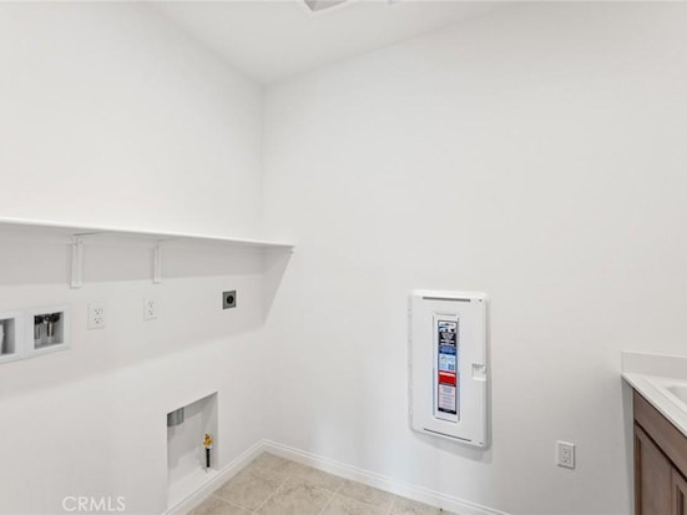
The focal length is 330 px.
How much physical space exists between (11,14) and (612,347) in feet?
9.07

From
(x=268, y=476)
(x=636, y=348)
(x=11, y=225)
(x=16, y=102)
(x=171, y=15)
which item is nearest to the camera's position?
(x=11, y=225)

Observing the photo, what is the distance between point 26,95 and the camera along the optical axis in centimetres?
126

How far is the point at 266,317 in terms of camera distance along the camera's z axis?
2.40m

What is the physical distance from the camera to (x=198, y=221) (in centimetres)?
197

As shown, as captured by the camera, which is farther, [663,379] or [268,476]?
[268,476]

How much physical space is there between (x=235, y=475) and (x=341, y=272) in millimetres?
1449

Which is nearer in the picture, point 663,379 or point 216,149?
point 663,379

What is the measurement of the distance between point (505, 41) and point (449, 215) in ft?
3.04

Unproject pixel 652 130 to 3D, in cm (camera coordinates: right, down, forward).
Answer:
(133, -55, 143)

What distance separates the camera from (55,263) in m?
1.32

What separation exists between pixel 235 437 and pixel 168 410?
570mm

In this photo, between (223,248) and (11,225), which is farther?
(223,248)

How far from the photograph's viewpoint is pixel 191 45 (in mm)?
1941

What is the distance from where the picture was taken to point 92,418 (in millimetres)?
1428

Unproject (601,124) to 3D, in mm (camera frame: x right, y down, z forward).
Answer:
(1175, -607, 1511)

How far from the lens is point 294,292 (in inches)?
89.7

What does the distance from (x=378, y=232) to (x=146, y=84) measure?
4.77ft

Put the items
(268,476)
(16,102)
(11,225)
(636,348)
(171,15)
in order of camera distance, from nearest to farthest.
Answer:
(11,225), (16,102), (636,348), (171,15), (268,476)

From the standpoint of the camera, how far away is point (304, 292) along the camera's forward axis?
224cm

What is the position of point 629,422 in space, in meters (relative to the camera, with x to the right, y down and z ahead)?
(1.26, 0.73, 1.47)

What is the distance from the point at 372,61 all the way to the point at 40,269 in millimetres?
1993

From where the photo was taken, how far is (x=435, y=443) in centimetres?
184
